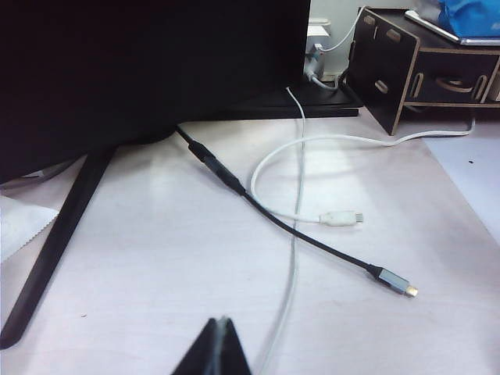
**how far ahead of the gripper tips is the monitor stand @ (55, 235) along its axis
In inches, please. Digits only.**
6.7

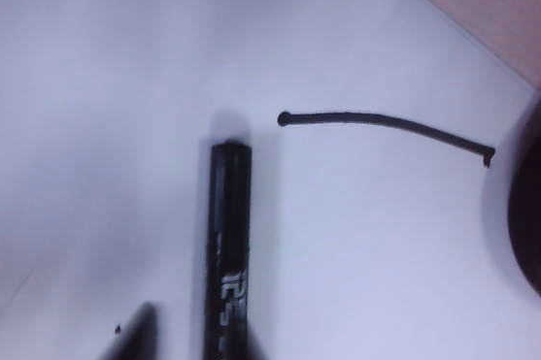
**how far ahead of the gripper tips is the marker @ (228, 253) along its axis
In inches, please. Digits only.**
2.0

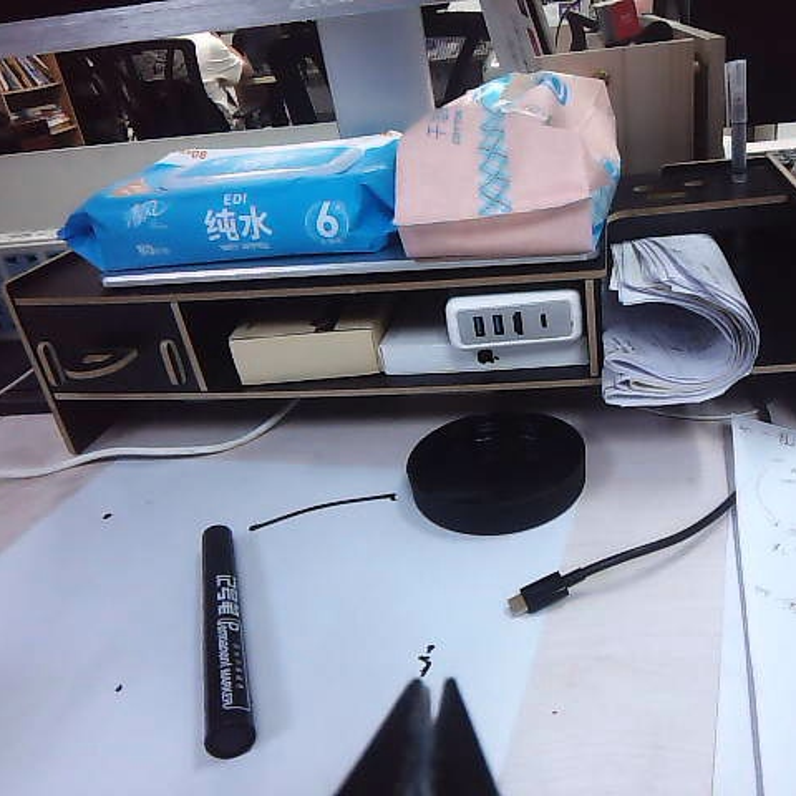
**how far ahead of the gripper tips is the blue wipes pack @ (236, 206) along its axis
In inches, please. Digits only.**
13.9

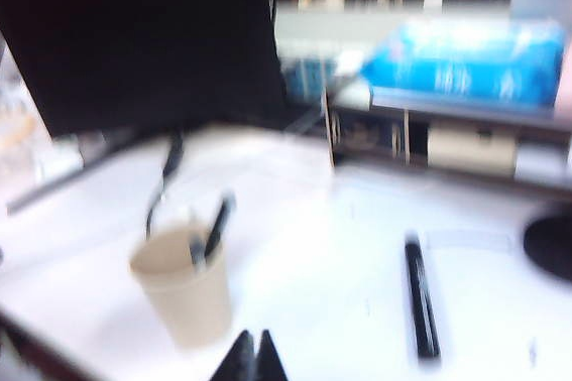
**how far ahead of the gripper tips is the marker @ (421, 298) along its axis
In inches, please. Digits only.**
8.1

